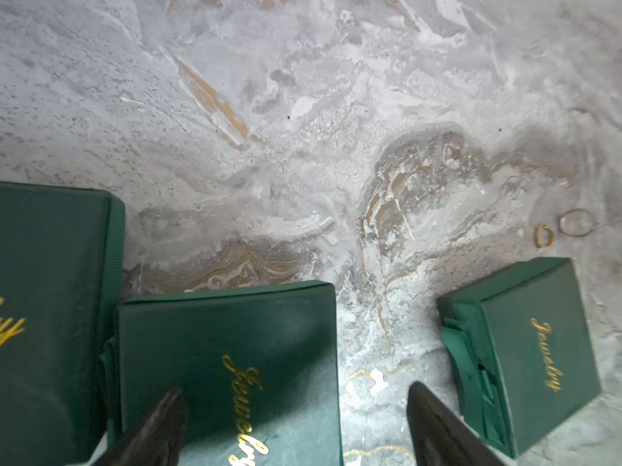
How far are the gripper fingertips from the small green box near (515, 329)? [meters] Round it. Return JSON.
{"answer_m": 0.13}
